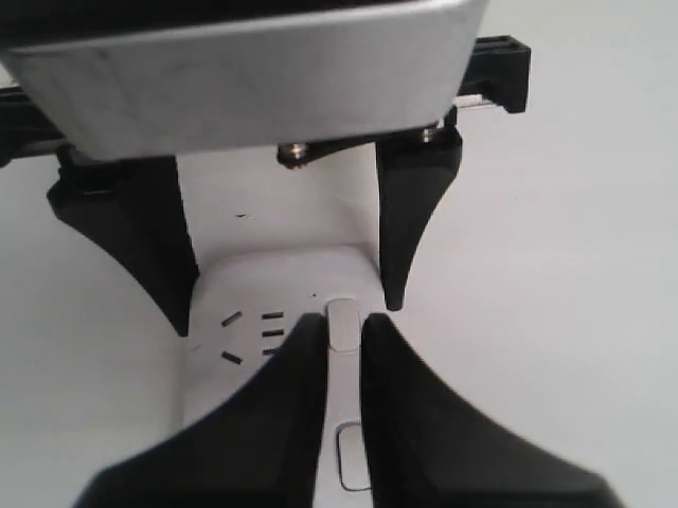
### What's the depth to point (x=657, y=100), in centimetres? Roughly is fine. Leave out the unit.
26

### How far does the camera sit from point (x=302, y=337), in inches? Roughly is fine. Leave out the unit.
4

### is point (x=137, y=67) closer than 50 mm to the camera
Nope

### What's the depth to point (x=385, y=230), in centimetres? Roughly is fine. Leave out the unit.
17

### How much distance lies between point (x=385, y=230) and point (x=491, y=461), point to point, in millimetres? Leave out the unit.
115

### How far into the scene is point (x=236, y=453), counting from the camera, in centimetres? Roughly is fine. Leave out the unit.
6

